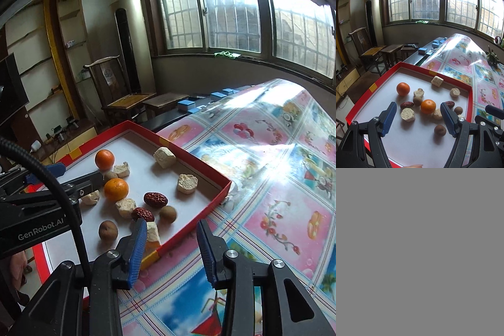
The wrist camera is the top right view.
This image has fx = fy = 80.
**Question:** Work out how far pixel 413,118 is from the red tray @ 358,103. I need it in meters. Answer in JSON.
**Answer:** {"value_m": 0.147}

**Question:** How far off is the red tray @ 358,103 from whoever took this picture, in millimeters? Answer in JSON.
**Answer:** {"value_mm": 157}

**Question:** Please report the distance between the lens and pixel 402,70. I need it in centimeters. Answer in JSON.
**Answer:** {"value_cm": 28.0}

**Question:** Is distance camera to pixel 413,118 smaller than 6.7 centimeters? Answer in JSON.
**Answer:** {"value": false}

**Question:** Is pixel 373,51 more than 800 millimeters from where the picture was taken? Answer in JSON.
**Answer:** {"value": true}

